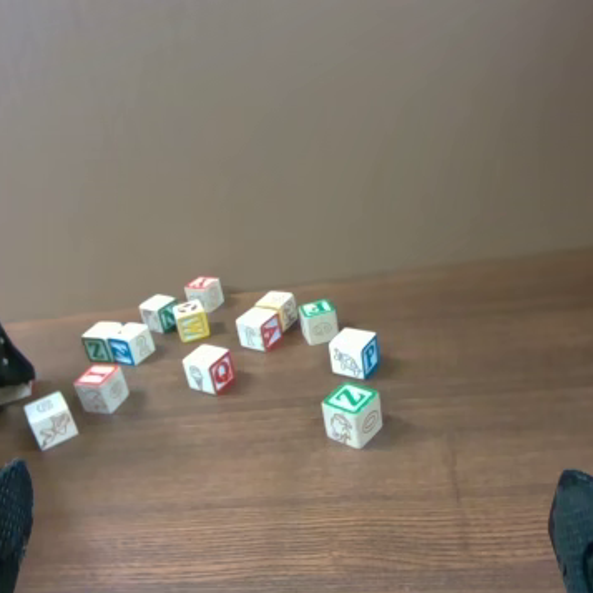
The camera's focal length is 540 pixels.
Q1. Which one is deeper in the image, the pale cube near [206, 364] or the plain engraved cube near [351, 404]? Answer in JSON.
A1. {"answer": "pale cube"}

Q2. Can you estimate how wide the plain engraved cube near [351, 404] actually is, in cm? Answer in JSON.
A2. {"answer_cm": 3.9}

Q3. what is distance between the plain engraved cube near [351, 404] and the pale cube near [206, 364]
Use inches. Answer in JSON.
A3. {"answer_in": 5.6}

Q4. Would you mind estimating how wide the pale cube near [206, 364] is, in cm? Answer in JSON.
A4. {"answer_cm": 4.1}

